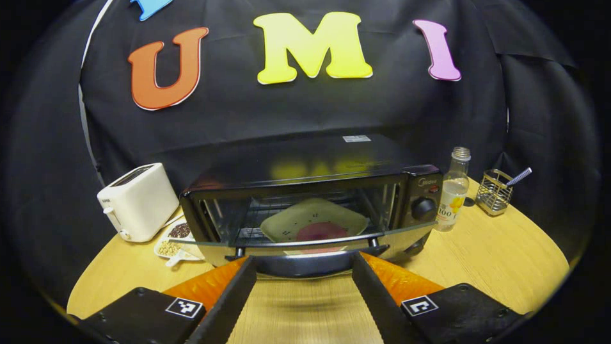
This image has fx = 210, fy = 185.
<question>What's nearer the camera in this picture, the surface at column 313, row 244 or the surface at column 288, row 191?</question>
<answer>the surface at column 313, row 244</answer>
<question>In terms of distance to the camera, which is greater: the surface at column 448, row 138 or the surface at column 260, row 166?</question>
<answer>the surface at column 448, row 138</answer>
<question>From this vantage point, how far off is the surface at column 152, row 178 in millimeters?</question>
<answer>408 millimetres</answer>
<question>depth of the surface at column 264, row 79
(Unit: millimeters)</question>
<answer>520 millimetres</answer>
